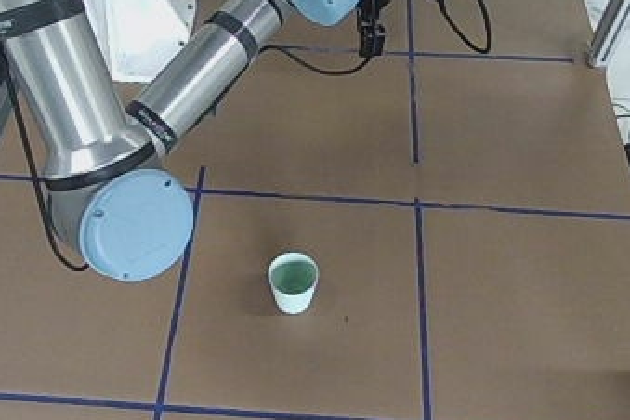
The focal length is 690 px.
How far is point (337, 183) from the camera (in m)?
1.27
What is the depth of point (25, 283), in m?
1.15
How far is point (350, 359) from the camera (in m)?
1.07
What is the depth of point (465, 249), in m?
1.18
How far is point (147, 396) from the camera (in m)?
1.03
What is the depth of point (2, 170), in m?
1.28
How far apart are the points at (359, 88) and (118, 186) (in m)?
0.84
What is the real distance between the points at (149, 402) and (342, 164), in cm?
55.3
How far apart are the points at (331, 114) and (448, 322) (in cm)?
48.8
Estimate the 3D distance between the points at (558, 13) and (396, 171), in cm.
61.6
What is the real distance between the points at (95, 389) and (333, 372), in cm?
36.3
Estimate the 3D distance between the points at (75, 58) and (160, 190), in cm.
14.6
